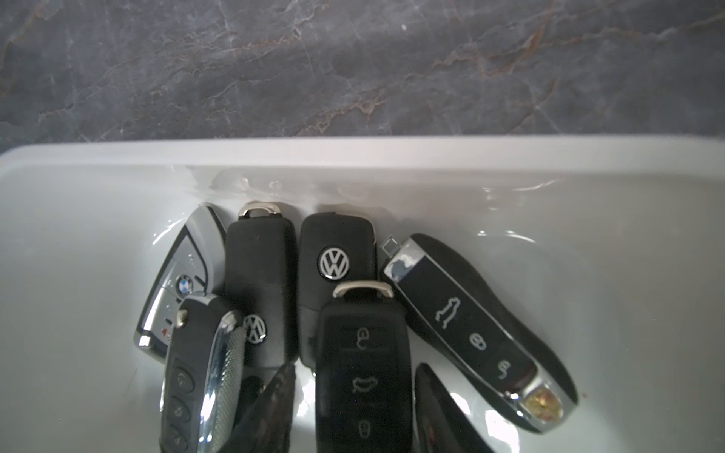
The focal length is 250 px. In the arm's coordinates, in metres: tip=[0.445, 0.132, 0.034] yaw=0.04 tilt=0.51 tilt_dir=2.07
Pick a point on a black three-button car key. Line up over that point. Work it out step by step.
Black three-button car key: pixel (363, 353)
Spot straight below the gripper: (356, 370)
Error right in the picture ≈ 0.004 m
Error up in the picture ≈ 0.011 m
Picture right, in the arm's axes = (cos(yaw), sin(yaw)) = (cos(0.04), sin(0.04)) = (0.999, 0.040)
Picture up, in the arm's axes = (-sin(yaw), cos(yaw)) = (-0.040, 0.999)
Move = error right × picture right + error up × picture up = 0.004 × (0.999, 0.040) + 0.011 × (-0.040, 0.999) = (0.004, 0.011) m
Target = tip + move = (0.445, 0.132) + (0.004, 0.011) = (0.449, 0.143) m
Distance to move = √(0.004² + 0.011²) = 0.012 m
Lined up before the move (within 0.02 m)? 0.012 < 0.02, so yes
